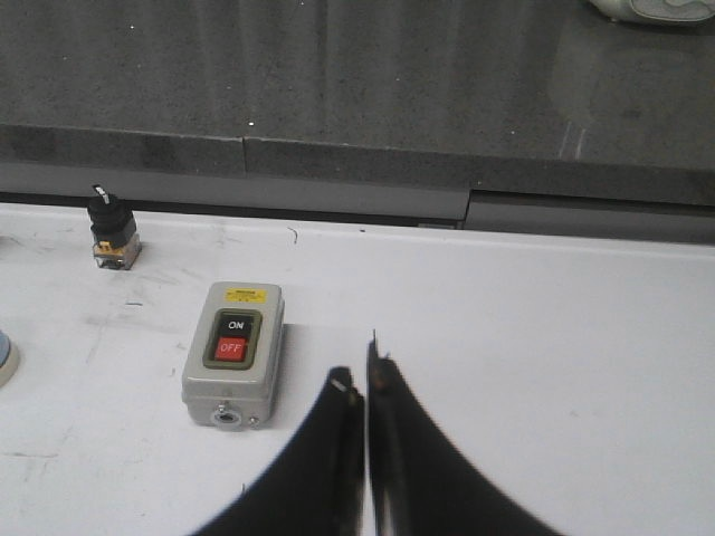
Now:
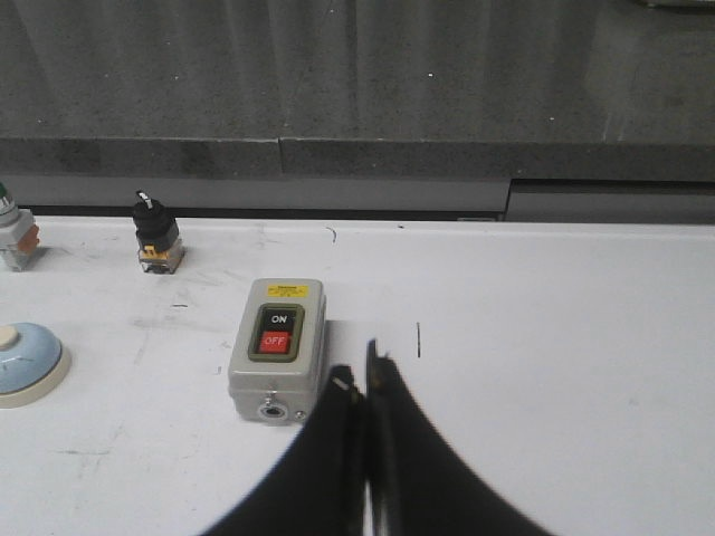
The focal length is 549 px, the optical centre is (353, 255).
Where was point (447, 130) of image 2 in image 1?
[411, 138]
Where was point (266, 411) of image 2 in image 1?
[219, 417]
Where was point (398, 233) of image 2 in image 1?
[359, 237]
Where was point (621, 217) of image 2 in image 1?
[574, 230]
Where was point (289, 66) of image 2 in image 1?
[257, 60]
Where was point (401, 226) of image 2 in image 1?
[363, 229]
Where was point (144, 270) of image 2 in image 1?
[99, 265]
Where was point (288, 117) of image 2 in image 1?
[254, 115]
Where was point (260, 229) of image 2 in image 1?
[221, 227]
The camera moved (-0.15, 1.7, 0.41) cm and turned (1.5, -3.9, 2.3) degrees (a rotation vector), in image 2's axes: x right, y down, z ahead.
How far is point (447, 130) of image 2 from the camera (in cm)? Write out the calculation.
Same point in image 1: (411, 138)
Lens distortion: small
With the camera's turn undone = (411, 138) rotated by (-1.5, 3.9, -2.3) degrees = (444, 149)
Shift in y = 149 - 130 = 19 px
Pixels from centre = 149 - 255 = -106 px
Depth = (focal length * move down - pixels from centre * move ahead) / shift = (549 * 1.7 - (-106) * 0.41) / 19 = (933.3 - (-43.46)) / 19 = 976.76 / 19 = 51.4 cm
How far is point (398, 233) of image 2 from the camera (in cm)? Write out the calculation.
Same point in image 1: (359, 237)
Lens distortion: small
With the camera's turn undone = (359, 237) rotated by (-1.5, 3.9, -2.3) degrees = (396, 250)
Shift in y = 250 - 233 = 17 px
Pixels from centre = 250 - 255 = -5 px
Depth = (focal length * move down - pixels from centre * move ahead) / shift = (549 * 1.7 - (-5) * 0.41) / 17 = (933.3 - (-2.05)) / 17 = 935.35 / 17 = 55.0 cm
